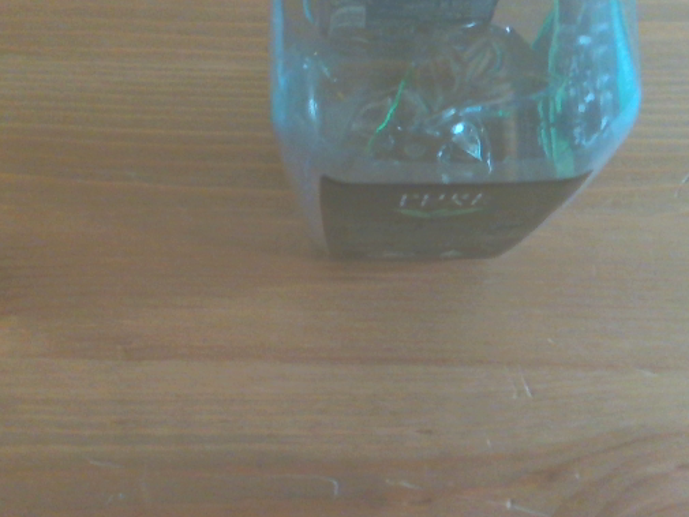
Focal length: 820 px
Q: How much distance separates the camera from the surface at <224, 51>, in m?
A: 0.26 meters
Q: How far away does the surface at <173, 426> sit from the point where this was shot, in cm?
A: 24 centimeters
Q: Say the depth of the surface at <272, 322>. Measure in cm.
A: 25 centimeters
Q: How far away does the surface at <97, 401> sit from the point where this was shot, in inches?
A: 10 inches
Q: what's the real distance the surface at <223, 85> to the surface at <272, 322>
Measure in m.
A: 0.08 meters
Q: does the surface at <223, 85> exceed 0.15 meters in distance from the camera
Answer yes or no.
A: Yes
